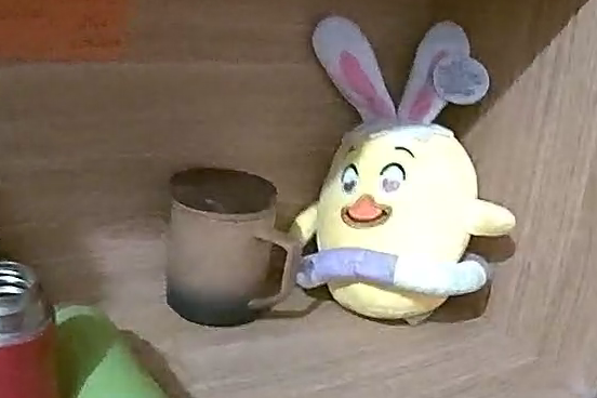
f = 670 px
[request] If the yellow plush chick must leave the photo by the nearest side, which way does it travel, left or right?
[reply] right
[request] To shove the yellow plush chick toward the middle of the image, which side of it do you press on, left or right?
[reply] right
[request] If the photo were flipped upside down, which of the brown mug or the red flask would end up nearer the top edge?
[reply] the red flask
[request] Putting the red flask and the brown mug in a lunchbox without changing their sideways order in the image, on which side does the red flask end up: right or left?
[reply] left
[request] Would a stick that only spans the distance from the camera to the red flask be long enough to touch the yellow plush chick from the camera?
[reply] no
[request] Sharing only one half of the picture, left or right, which half would mostly leave out the red flask?
[reply] right
